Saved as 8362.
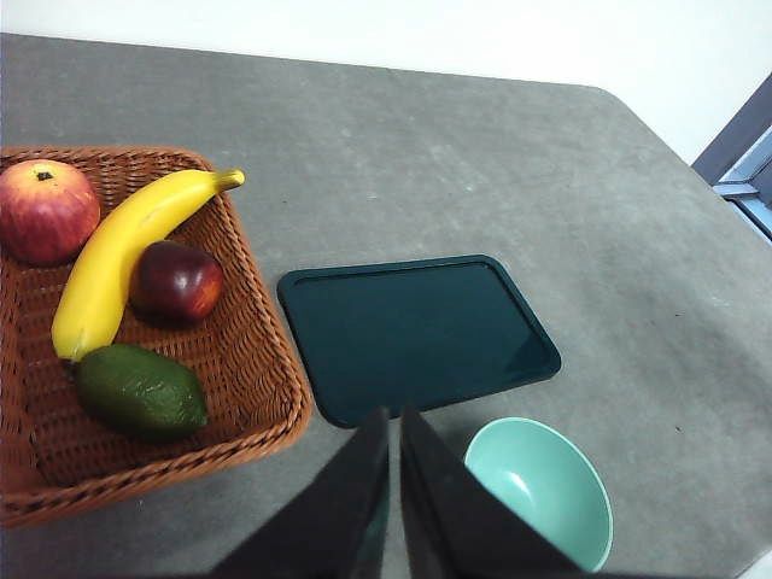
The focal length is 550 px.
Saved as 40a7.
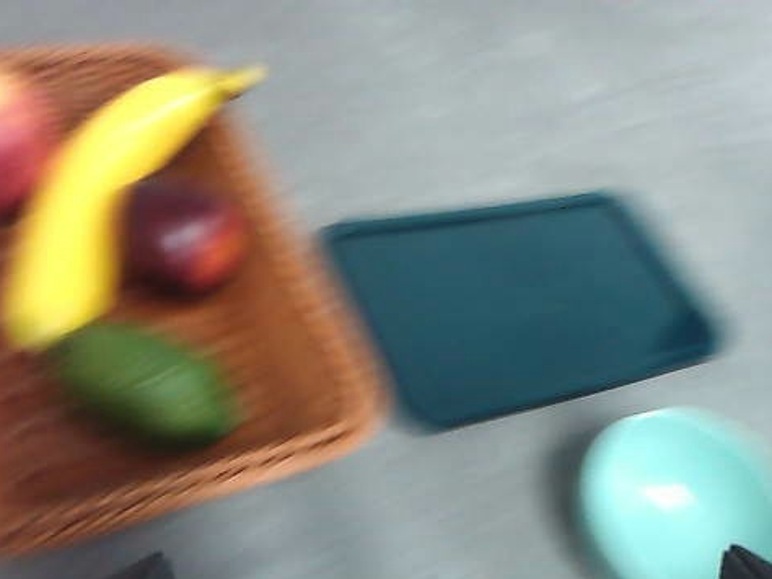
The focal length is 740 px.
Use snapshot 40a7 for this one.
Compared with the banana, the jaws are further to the right in the image.
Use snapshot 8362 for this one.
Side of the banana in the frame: left.
